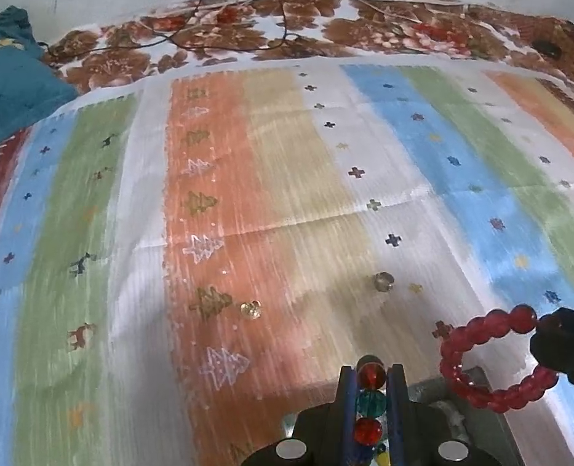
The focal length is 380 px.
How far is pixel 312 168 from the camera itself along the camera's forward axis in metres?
0.460

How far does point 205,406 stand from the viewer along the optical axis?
10.38 inches

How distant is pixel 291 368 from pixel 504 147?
469mm

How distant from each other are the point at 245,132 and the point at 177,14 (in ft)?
1.865

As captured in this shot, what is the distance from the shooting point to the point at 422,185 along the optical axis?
0.437 meters

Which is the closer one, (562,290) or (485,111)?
(562,290)

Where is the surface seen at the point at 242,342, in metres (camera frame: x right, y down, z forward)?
(-0.039, 0.089, 0.304)

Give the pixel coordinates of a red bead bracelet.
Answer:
(487, 358)

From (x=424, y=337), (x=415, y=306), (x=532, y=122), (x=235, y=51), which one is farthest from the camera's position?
(x=235, y=51)

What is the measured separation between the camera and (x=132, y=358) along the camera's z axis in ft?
0.968

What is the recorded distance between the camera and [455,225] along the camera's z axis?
1.283ft

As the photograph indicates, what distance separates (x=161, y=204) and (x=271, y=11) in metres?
0.651

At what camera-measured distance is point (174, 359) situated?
0.293 m

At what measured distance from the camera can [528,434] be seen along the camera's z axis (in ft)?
0.731

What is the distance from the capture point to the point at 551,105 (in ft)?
2.151

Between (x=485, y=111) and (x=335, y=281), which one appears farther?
(x=485, y=111)

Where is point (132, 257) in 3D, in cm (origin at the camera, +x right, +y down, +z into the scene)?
(-16.2, 2.0, 37.1)

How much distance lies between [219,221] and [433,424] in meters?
0.352
